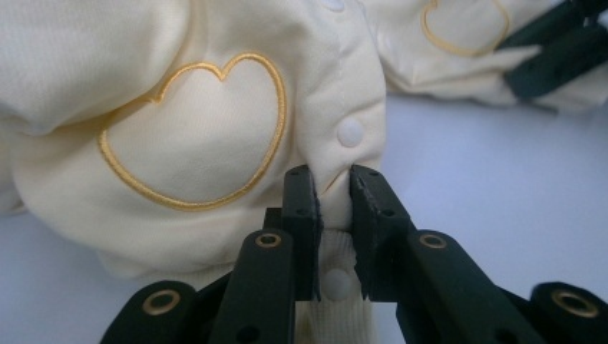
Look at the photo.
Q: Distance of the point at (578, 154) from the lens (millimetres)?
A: 168 millimetres
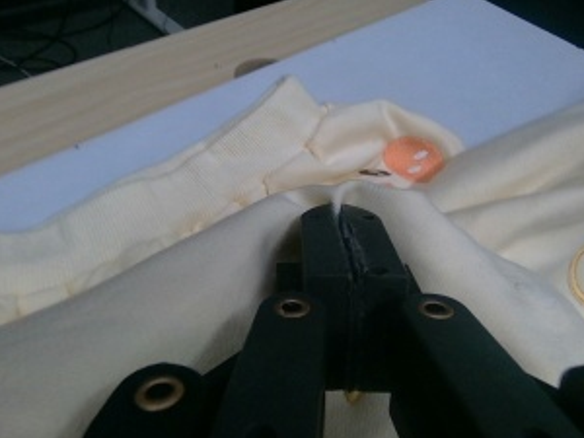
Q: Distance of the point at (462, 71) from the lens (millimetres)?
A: 318 millimetres
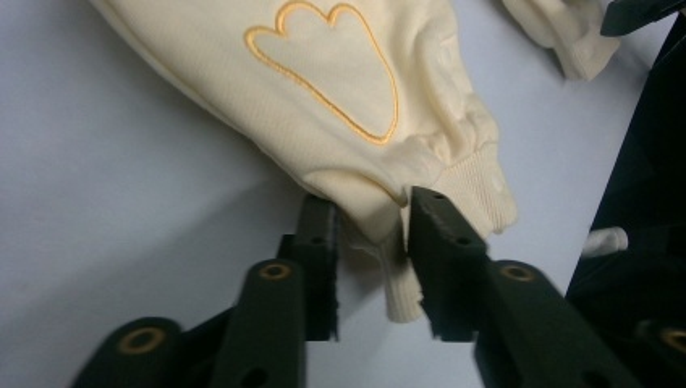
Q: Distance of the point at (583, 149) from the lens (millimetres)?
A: 238 millimetres
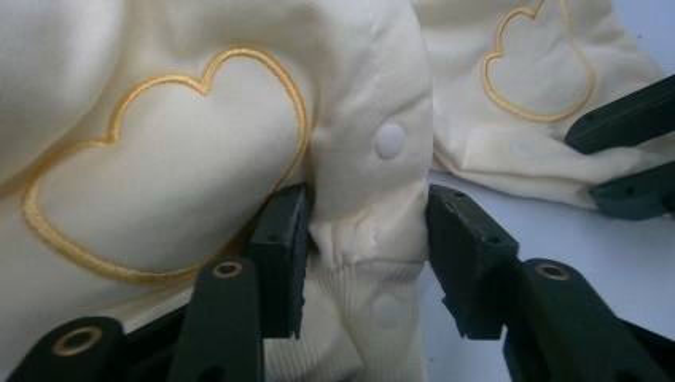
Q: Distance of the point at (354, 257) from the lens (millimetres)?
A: 91 millimetres
